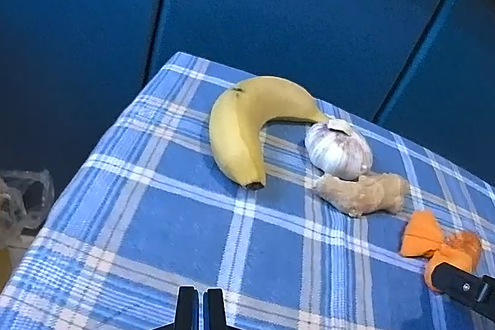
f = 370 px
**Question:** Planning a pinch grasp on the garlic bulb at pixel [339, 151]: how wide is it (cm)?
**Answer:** about 5.3 cm

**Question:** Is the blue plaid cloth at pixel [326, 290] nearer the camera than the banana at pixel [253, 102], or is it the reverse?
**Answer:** the blue plaid cloth

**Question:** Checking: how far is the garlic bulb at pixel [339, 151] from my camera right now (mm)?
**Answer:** about 260 mm

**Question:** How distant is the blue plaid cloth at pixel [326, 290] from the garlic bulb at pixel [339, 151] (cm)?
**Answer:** about 11.0 cm

